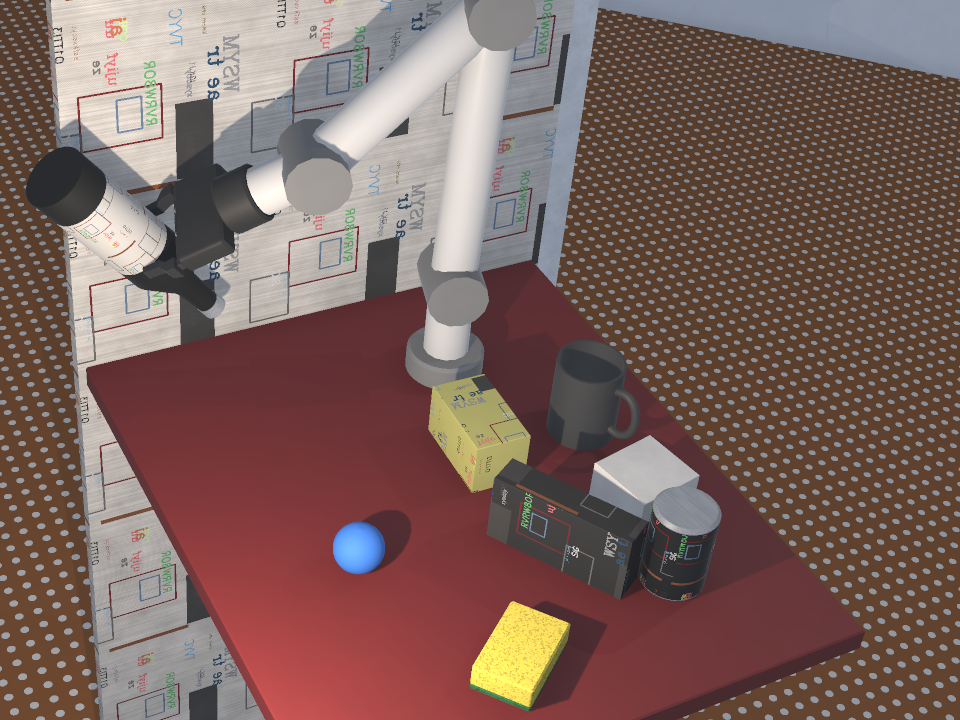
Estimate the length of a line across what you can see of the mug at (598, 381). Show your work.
Physical span ~ 13.0 cm
Endpoints: (588, 450), (605, 343)
Apparent span = sqrt((605 - 588)**2 + (450 - 343)**2) = 108 px
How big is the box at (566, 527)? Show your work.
Physical span ~ 17.9 cm
Endpoints: (492, 491), (639, 563)
Apparent span = sqrt((639 - 492)**2 + (563 - 491)**2) = 164 px
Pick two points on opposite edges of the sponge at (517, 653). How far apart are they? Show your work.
Physical span ~ 7.3 cm
Endpoints: (489, 638), (551, 672)
Apparent span = sqrt((551 - 489)**2 + (672 - 638)**2) = 71 px
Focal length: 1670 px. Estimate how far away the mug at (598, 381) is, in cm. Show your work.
Distance = focal length * physical span / apparent span = 1670 * 13.0 / 108 = 201.0 cm
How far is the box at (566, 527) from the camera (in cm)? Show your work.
Distance = focal length * physical span / apparent span = 1670 * 17.9 / 164 = 182.3 cm
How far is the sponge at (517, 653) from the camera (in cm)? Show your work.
Distance = focal length * physical span / apparent span = 1670 * 7.3 / 71 = 171.7 cm
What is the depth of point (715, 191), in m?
4.106
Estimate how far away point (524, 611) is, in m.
1.760
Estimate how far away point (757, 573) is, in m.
1.882
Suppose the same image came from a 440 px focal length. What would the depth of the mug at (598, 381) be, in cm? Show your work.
Distance = focal length * physical span / apparent span = 440 * 13.0 / 108 = 53.0 cm
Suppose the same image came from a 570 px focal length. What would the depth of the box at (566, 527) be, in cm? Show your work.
Distance = focal length * physical span / apparent span = 570 * 17.9 / 164 = 62.2 cm
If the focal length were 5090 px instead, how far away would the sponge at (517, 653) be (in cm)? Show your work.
Distance = focal length * physical span / apparent span = 5090 * 7.3 / 71 = 523.3 cm
